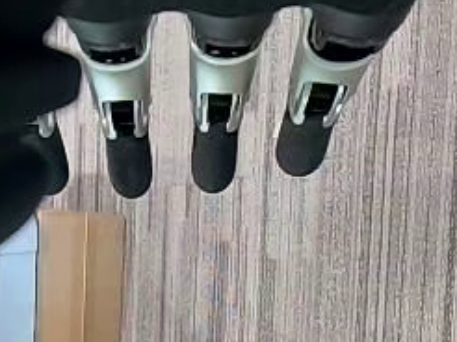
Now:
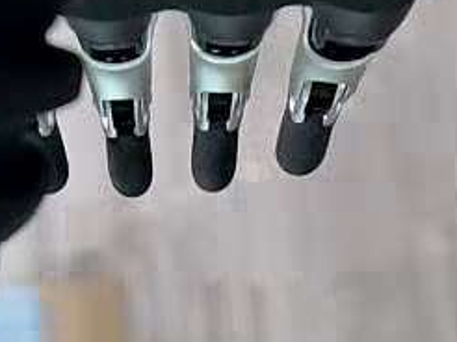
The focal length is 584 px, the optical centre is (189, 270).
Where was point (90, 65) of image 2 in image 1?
on the gripper
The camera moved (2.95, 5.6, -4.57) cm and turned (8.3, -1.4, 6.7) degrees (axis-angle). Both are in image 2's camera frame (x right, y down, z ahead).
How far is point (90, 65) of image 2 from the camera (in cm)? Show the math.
Match in image 1: it moves with the camera, so can't triangulate
Depth by eye ≈ 13.8 cm
